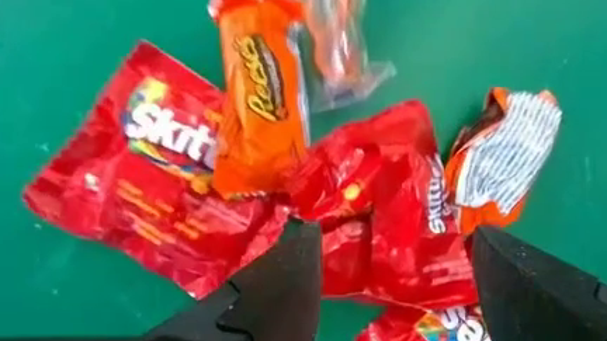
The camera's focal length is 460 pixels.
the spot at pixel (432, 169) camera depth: 17.4cm
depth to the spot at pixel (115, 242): 17.2cm
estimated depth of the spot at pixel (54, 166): 16.7cm
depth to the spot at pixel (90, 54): 18.7cm
